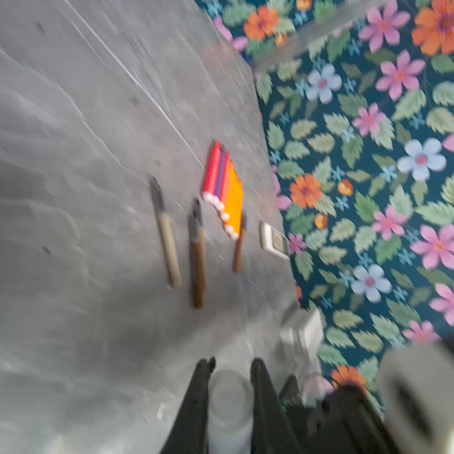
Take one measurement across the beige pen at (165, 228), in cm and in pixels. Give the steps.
True size ~ 12.6 cm
Edge pixels: (155, 178), (177, 287)
Apparent size = sqrt((177 - 155)**2 + (287 - 178)**2) = 111 px
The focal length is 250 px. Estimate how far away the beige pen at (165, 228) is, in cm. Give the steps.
Depth = focal length * true size / apparent size = 250 * 12.6 / 111 = 28.4 cm
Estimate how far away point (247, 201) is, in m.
0.526
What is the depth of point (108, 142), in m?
0.259
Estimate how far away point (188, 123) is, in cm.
39.3
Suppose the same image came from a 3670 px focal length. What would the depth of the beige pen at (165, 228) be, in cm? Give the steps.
Depth = focal length * true size / apparent size = 3670 * 12.6 / 111 = 416.6 cm
